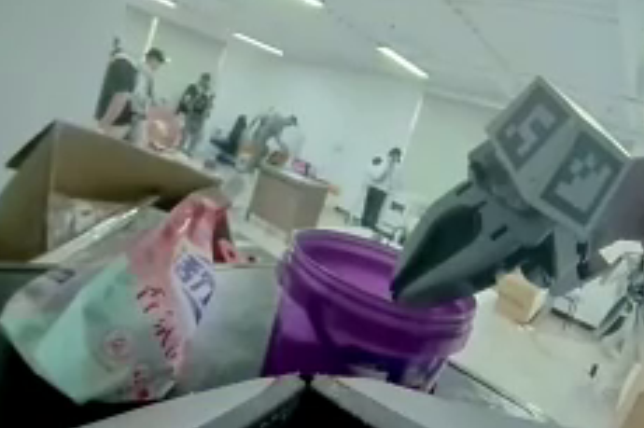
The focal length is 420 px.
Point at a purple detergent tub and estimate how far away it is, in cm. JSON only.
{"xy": [340, 323], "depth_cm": 27.9}
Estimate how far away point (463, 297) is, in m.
0.30
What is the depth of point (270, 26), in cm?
463.3
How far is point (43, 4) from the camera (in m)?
1.09
